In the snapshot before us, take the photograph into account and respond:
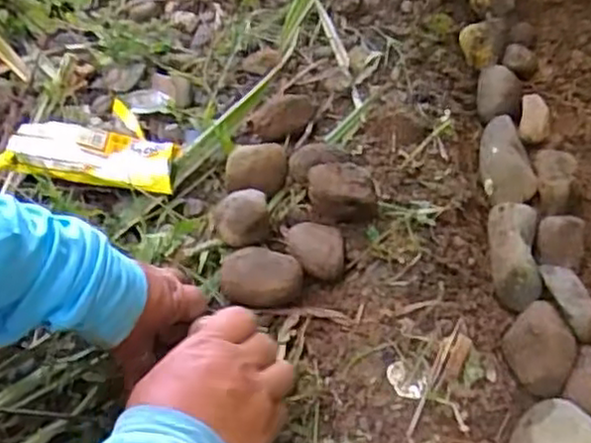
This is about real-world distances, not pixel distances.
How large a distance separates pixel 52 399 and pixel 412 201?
318 millimetres

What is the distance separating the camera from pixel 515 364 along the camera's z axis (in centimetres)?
51.6

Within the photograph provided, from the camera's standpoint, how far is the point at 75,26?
2.445 feet

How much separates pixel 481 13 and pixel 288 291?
397mm

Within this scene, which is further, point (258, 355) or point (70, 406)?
point (70, 406)

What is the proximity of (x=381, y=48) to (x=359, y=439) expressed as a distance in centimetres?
40.7

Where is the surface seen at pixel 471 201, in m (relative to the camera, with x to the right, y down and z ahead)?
(0.150, -0.017, 0.596)

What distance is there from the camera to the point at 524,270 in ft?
1.774

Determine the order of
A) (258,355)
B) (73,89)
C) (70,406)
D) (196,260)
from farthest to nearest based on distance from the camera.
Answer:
(73,89)
(196,260)
(70,406)
(258,355)

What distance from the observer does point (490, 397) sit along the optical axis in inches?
19.35

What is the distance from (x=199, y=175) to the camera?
627mm

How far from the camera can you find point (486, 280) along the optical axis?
565mm

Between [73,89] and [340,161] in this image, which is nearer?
[340,161]

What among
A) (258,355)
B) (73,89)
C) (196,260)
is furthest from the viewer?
(73,89)

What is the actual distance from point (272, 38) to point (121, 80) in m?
0.165

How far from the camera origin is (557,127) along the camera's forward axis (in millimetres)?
642

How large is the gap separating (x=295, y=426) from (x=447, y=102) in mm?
338

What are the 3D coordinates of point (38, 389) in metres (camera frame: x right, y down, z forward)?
(-0.184, 0.121, 0.506)

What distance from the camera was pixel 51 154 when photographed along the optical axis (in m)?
0.605

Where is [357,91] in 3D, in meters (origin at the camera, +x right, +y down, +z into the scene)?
(0.060, -0.126, 0.683)

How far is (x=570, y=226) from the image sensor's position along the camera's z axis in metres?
0.552

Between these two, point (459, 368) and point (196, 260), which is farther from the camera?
point (196, 260)

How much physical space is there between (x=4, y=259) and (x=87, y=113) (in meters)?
0.311
